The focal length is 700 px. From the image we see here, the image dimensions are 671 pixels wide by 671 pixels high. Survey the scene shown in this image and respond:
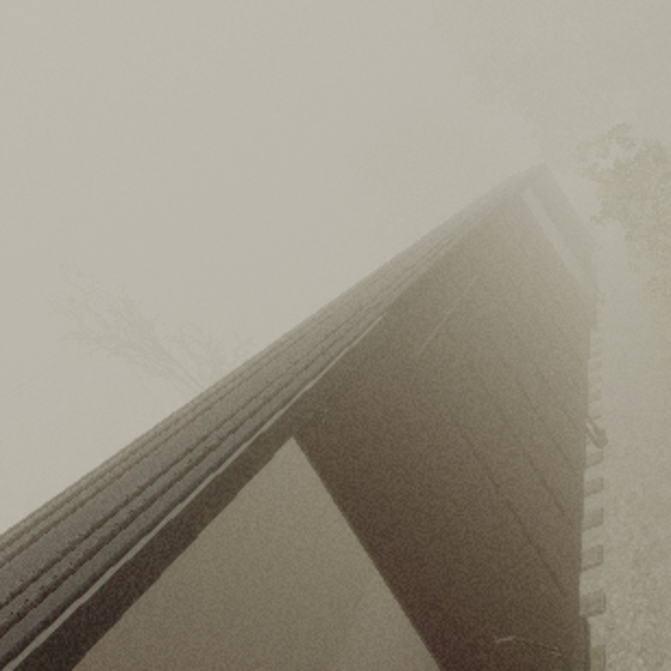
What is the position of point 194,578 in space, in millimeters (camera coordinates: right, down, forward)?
(-1589, 2693, 7956)

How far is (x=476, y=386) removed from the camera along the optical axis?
26.9 feet

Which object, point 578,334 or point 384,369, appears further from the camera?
point 578,334

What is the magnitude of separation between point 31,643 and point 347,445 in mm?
2862

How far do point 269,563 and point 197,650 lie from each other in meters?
1.68

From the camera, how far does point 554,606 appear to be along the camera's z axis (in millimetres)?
6894

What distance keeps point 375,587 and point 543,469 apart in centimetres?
324

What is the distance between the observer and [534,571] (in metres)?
6.91

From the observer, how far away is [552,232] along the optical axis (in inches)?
1113

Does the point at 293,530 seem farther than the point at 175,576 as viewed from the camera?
Yes

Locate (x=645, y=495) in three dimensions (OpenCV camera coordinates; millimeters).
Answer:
(4840, 2471, 11316)

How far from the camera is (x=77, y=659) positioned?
8.69 ft

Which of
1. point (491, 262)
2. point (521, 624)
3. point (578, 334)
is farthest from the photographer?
point (578, 334)

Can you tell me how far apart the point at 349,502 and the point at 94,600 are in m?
2.32

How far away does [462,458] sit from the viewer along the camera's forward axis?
22.4 feet

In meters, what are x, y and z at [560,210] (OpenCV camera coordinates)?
(7.67, -4.34, 23.89)

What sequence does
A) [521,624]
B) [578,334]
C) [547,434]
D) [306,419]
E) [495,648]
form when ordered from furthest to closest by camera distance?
[578,334]
[547,434]
[521,624]
[495,648]
[306,419]

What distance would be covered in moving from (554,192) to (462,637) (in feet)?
72.6

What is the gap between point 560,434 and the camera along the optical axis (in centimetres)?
1011

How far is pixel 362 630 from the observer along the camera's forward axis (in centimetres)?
941

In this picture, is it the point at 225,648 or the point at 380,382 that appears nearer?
the point at 380,382
